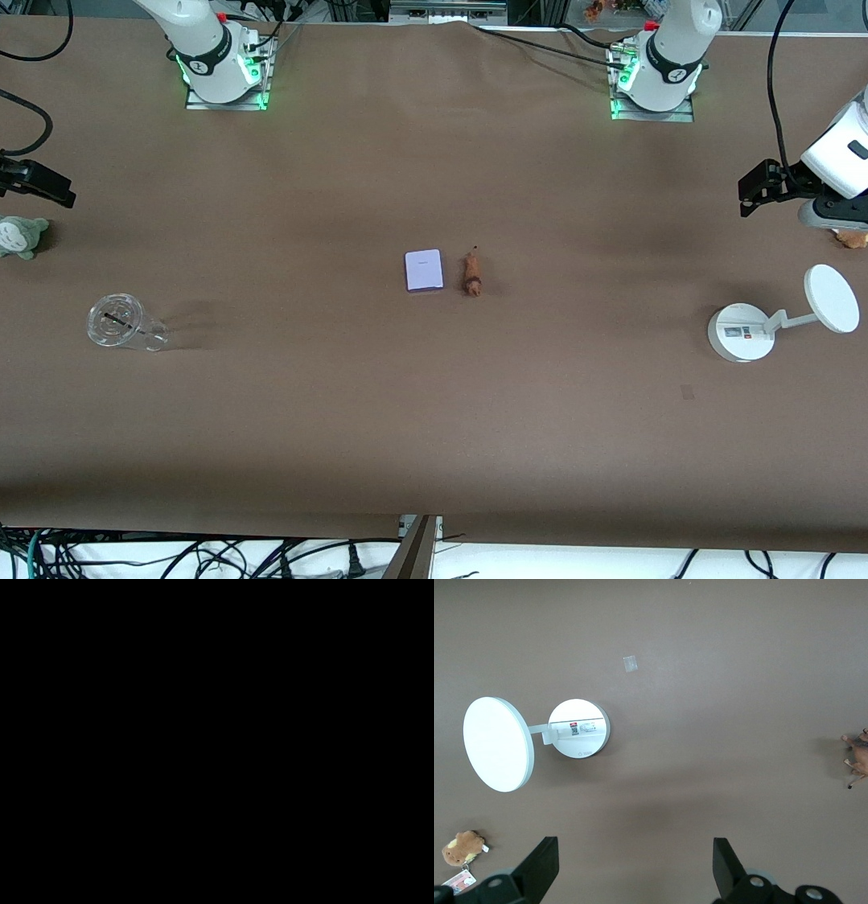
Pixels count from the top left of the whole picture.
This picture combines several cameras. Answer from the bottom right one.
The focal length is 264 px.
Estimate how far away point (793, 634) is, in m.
0.51
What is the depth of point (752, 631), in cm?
51.6
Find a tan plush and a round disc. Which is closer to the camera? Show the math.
Tan plush: pixel (462, 846), depth ≈ 56.0 cm
Round disc: pixel (499, 743), depth ≈ 31.2 cm
Comparison: 31.2 < 56.0
Closer to the camera: round disc
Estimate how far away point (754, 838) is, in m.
0.56
